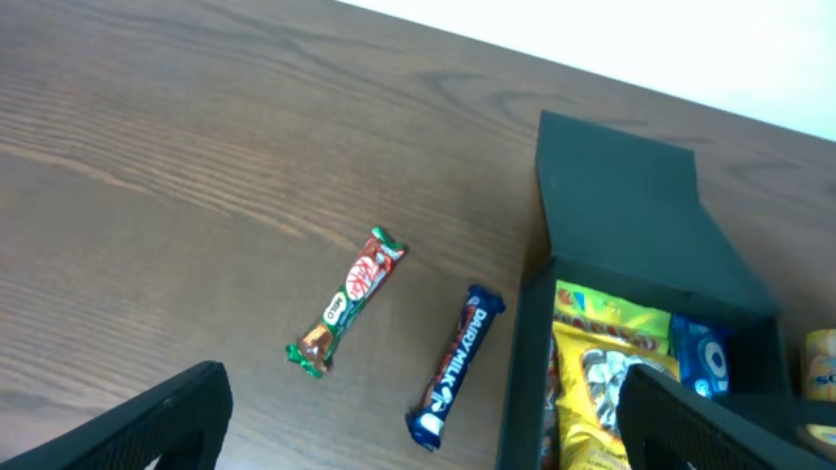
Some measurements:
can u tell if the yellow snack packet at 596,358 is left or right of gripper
right
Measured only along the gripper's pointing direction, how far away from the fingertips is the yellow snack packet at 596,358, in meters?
0.185
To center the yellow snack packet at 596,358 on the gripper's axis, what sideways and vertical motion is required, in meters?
right by 0.137; down by 0.160
